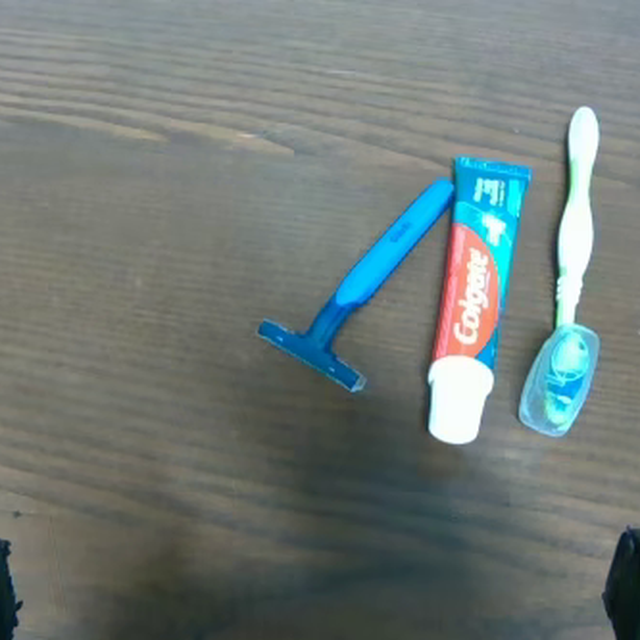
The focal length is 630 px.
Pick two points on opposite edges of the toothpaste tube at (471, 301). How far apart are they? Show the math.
Actual size ≈ 2.1 cm
Endpoints: (442, 298), (501, 305)
Apparent size = √((501 − 442)² + (305 − 298)²) = 59 px
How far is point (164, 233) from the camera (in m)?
0.264
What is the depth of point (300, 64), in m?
0.334
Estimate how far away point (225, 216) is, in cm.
27.1
